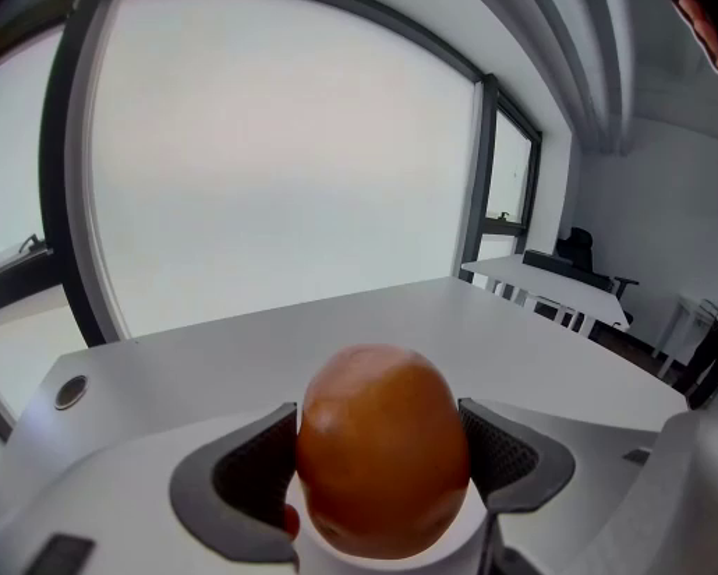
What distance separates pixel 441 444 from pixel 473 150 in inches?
53.08

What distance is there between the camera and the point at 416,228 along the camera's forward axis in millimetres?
968

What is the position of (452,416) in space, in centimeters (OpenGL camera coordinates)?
(4.2, -6.0, -8.1)

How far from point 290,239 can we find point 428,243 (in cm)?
69.2

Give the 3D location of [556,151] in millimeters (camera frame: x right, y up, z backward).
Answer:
(1507, 1113, -1083)

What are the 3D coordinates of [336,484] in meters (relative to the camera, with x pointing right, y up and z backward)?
(-0.011, -0.081, -0.066)

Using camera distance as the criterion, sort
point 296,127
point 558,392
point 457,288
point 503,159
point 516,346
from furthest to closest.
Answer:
point 503,159
point 296,127
point 457,288
point 516,346
point 558,392

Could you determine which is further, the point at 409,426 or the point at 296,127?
the point at 296,127

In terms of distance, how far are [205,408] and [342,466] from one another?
0.219 metres

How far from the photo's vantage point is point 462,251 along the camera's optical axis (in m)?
1.181

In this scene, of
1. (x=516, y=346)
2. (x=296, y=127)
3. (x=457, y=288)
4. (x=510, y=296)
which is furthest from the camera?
(x=510, y=296)

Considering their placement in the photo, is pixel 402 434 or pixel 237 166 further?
pixel 237 166

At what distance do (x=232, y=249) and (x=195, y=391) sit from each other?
1.663ft

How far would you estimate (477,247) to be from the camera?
113.3cm

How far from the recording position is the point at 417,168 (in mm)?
850

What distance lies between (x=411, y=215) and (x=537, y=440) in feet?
3.215

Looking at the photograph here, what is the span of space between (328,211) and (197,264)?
1.501 ft

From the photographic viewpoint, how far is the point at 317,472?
0.072m

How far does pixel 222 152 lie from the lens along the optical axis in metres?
0.499

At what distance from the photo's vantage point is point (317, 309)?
39.7 cm

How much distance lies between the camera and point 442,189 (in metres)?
0.968

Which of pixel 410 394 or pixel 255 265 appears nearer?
pixel 410 394

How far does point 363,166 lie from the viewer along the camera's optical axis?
28.83 inches
